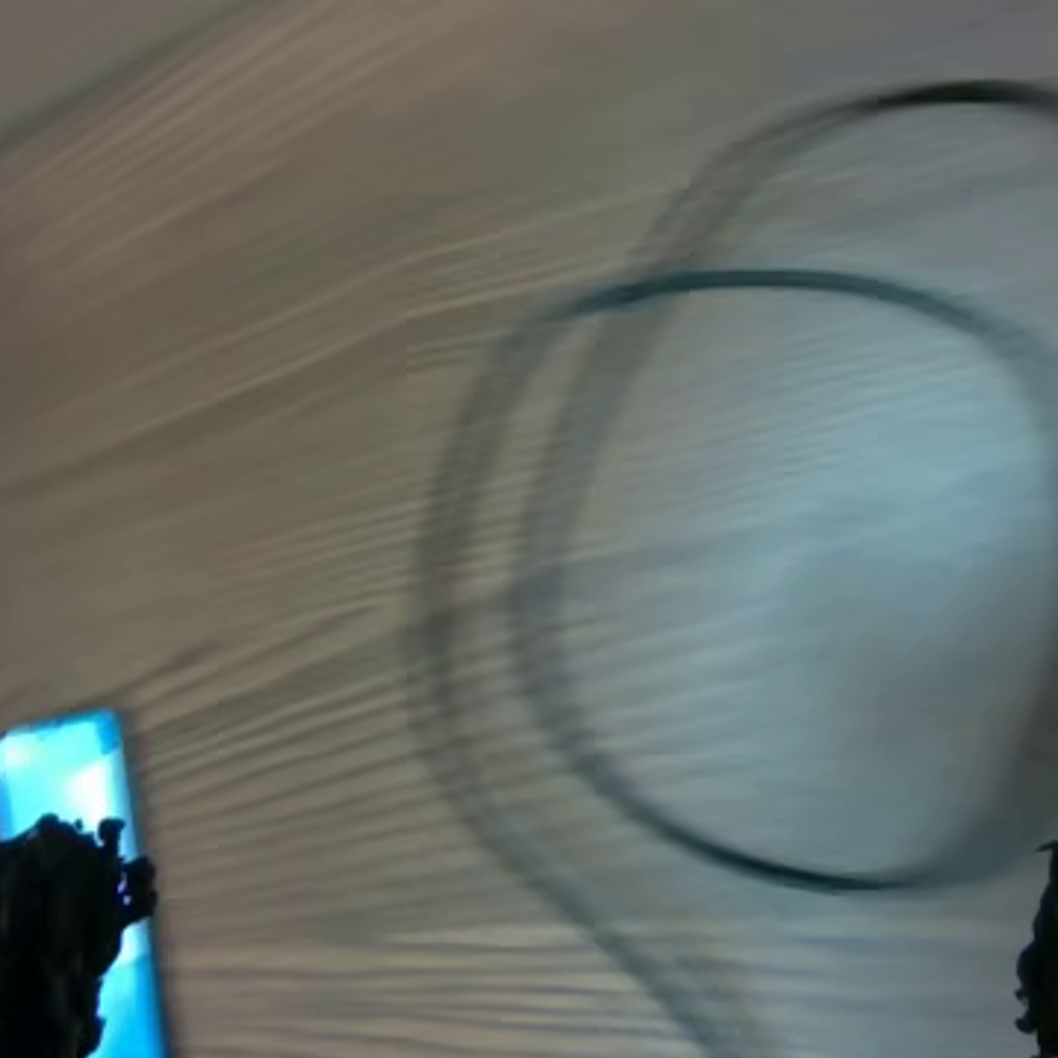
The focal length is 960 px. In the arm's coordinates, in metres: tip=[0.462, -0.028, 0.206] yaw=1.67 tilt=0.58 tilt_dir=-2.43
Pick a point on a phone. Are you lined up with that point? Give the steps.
Phone: pixel (54, 761)
Going straight down, the gripper lands at: (837, 665)
Error right in the picture ≈ -0.327 m
Error up in the picture ≈ -0.056 m
Picture right, in the arm's axes = (cos(yaw), sin(yaw)) = (cos(1.67), sin(1.67)) = (-0.099, 0.995)
Picture up, in the arm's axes = (-sin(yaw), cos(yaw)) = (-0.995, -0.099)
Move = error right * picture right + error up * picture up = -0.327 * (-0.099, 0.995) + (-0.056) * (-0.995, -0.099) = (0.088, -0.320) m
New position = tip + move = (0.462, -0.028) + (0.088, -0.320) = (0.550, -0.348) m
Distance to move = sqrt(0.088^2 + (-0.320)^2) = 0.332 m
Lined up (within 0.02 m)? 0.332 >= 0.02, so no
